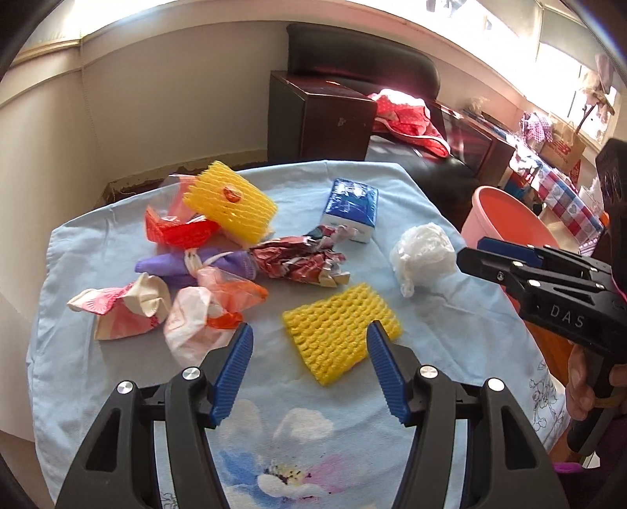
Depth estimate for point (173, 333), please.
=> Looks like 122 mm.
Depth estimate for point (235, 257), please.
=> Looks like 183 mm.
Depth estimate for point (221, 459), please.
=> Looks like 108 mm.
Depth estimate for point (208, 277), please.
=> Looks like 157 mm.
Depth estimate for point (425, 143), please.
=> Looks like 762 mm.
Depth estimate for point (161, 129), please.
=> Looks like 896 mm.
